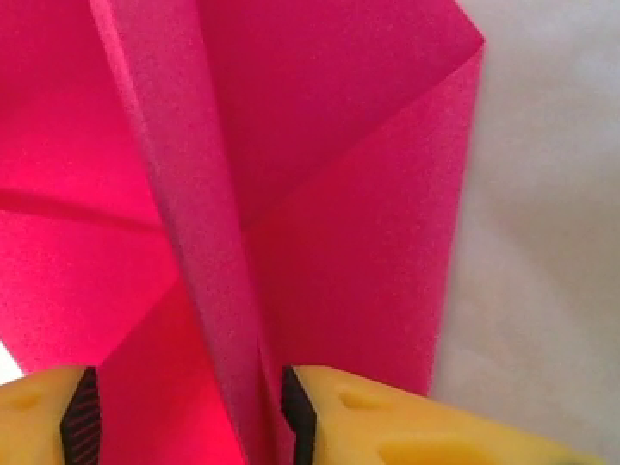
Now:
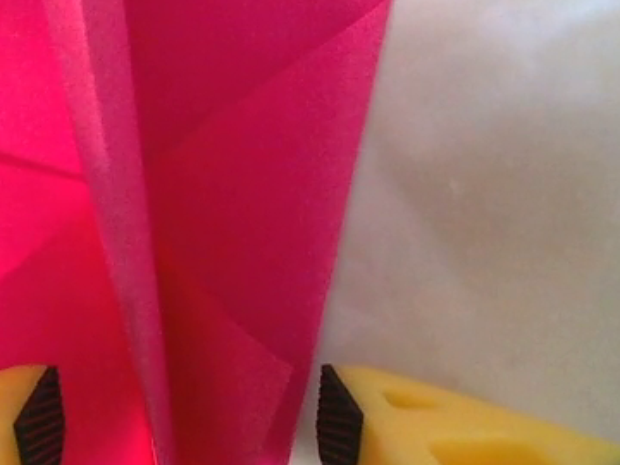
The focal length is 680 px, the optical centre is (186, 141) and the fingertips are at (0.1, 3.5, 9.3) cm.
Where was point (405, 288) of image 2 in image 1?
[521, 330]
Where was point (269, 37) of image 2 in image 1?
[367, 95]
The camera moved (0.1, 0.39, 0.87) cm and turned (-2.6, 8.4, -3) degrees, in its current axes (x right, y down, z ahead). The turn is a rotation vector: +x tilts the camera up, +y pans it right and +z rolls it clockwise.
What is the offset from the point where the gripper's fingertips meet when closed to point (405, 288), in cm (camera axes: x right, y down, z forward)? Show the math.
Same point in image 1: (521, 330)
Lens distortion: small, but the parallax is too slight for a reliable depth
Estimated depth: about 9.2 cm
Right of the camera = (x - centre x) * depth / focal length = (405 - 186) * 9.2 / 680 = 3.0 cm
Down from the camera = (y - centre y) * depth / focal length = (288 - 141) * 9.2 / 680 = 2.0 cm
From the fingertips = (right, down, depth) - fingertips = (3.0, 2.0, 9.2) - (0.1, 3.5, 9.3) = (2.9, -1.5, -0.1) cm
Would closing now pinch that exact spot? maybe
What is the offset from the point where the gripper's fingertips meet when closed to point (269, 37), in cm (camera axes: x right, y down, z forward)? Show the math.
Same point in image 1: (367, 95)
Lens distortion: small
Without the rotation = (367, 95) rotated by (2.6, -8.4, 3) degrees = (267, 72)
Shift in y = 72 - 37 = 35 px
Pixels from centre = 72 - 141 = -69 px
Depth = (focal length * move down - pixels from centre * move ahead) / shift = (680 * 0.39 - (-69) * 0.87) / 35 = (265.2 - (-60.03)) / 35 = 325.23 / 35 = 9.3 cm
Right of the camera = (x - centre x) * depth / focal length = (269 - 186) * 9.3 / 680 = 1.1 cm
Down from the camera = (y - centre y) * depth / focal length = (37 - 141) * 9.3 / 680 = -1.4 cm
From the fingertips = (right, down, depth) - fingertips = (1.1, -1.4, 9.3) - (0.1, 3.5, 9.3) = (1.0, -4.9, 0.0) cm
Would closing now pinch that exact spot? no
